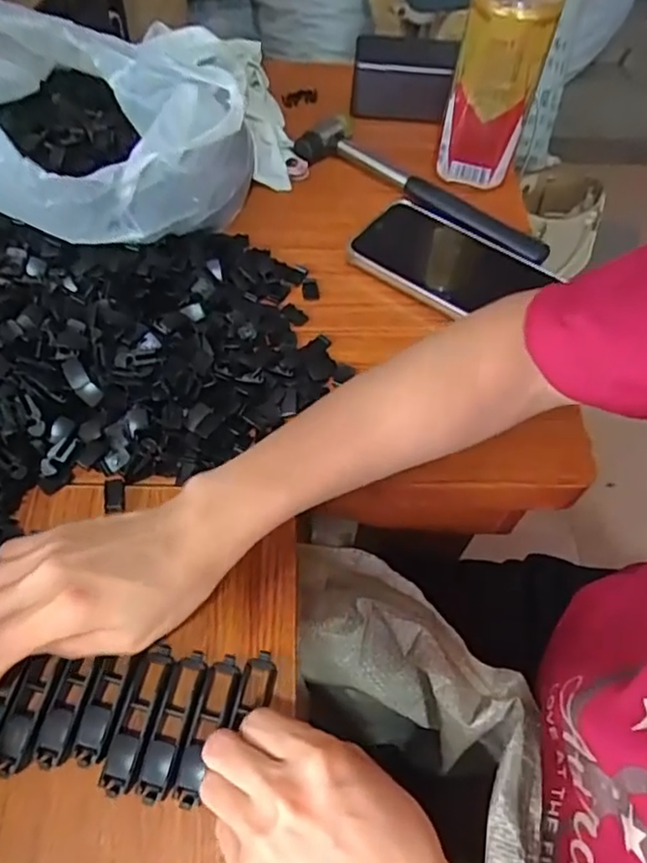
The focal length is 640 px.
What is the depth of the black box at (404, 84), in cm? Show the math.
Edge pixels: (352, 76), (453, 76)
Real span: about 9.4 cm
Span in the image = 453 - 352 = 101 px
Distance = focal length * real span / span in the image = 640 * 9.4 / 101 = 59.6 cm
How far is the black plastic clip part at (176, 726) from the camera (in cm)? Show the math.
Edge pixels: (193, 654), (148, 798)
Real span: about 8.0 cm
Span in the image = sqrt((193 - 148)^2 + (798 - 654)^2) = 151 px
Distance = focal length * real span / span in the image = 640 * 8.0 / 151 = 33.9 cm
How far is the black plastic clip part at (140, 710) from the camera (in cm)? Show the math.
Edge pixels: (161, 646), (111, 794)
Real span: about 8.2 cm
Span in the image = sqrt((161 - 111)^2 + (794 - 646)^2) = 156 px
Distance = focal length * real span / span in the image = 640 * 8.2 / 156 = 33.6 cm
